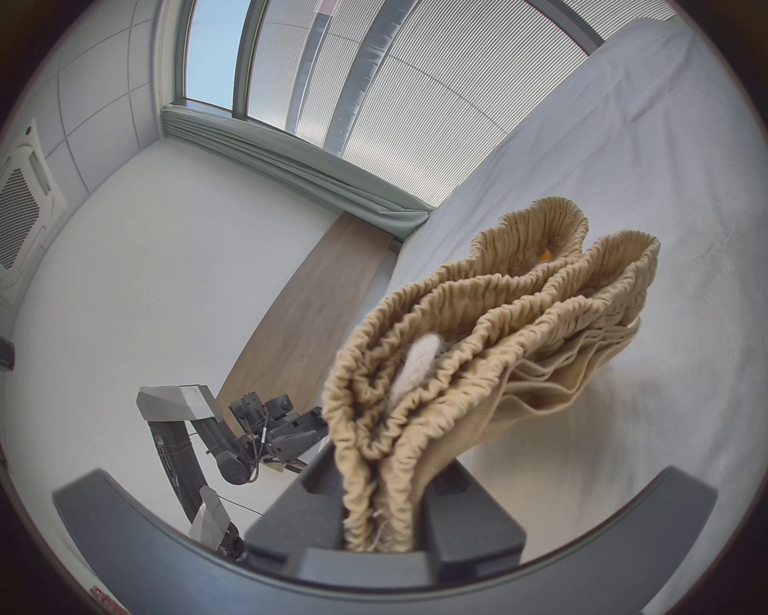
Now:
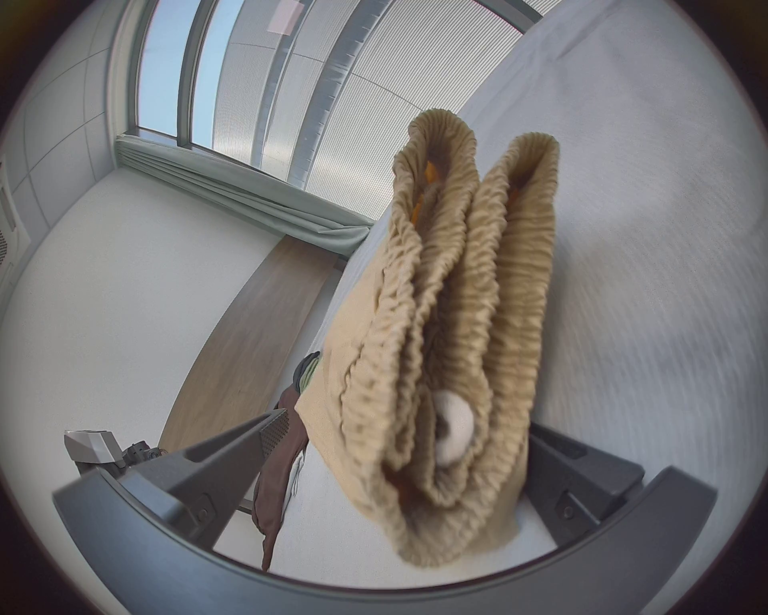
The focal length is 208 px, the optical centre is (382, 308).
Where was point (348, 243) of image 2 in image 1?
[406, 226]
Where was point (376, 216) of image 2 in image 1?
[432, 201]
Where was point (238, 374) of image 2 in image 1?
[302, 338]
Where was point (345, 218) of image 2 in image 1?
[405, 201]
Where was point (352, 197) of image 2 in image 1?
[415, 183]
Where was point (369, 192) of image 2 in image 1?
[432, 180]
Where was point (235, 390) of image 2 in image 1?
[298, 354]
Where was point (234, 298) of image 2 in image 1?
[298, 268]
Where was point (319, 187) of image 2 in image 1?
[383, 170]
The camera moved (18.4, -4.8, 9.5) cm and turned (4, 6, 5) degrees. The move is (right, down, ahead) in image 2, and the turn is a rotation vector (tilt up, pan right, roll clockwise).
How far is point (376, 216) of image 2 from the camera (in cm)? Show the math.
Same point in image 1: (432, 201)
Lens distortion: too large to triangulate
Depth by eye ≈ 115.6 cm
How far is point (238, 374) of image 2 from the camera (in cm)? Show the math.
Same point in image 1: (302, 338)
Lens distortion: too large to triangulate
Depth by eye ≈ 79.2 cm
